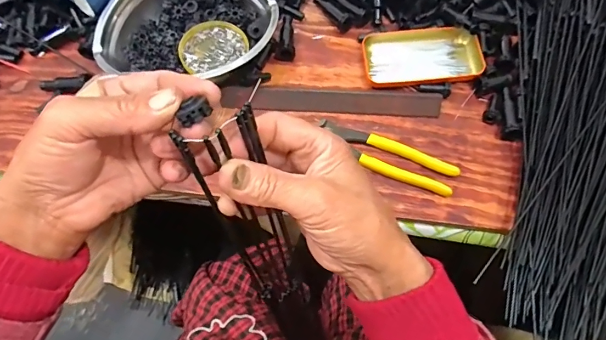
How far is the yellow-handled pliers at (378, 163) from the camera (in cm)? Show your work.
Edge pixels: (319, 121), (460, 172)
Actual size parallel to the image plane ~ 17.1 cm
Size in pixels = sqrt((460 - 319)**2 + (172 - 121)**2) = 150 px
Focal length ~ 420 px
Distance from the camera = focal length * actual size / size in pixels = 420 * 17.1 / 150 = 47.9 cm
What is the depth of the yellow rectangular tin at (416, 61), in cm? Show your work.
Edge pixels: (363, 62), (482, 51)
Actual size parallel to the image plane ~ 15.2 cm
Size in pixels = sqrt((482 - 363)**2 + (62 - 51)**2) = 120 px
Distance from the camera = focal length * actual size / size in pixels = 420 * 15.2 / 120 = 53.2 cm
